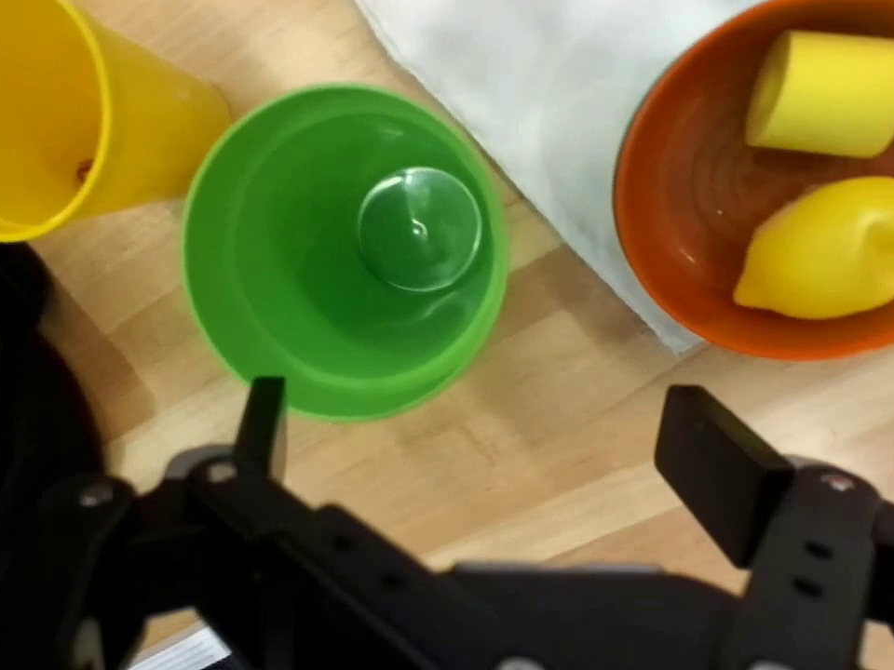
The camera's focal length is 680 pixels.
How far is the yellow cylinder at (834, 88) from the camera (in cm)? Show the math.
Real span ≈ 3.6 cm
Endpoints: (828, 153), (839, 35)
Span in pixels = √((839 − 828)² + (153 − 35)²) = 119 px
Depth = focal length × real span ÷ span in pixels = 680 × 3.6 ÷ 119 = 20.6 cm
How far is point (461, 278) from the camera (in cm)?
31.1
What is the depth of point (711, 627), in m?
0.083
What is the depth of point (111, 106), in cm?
21.5
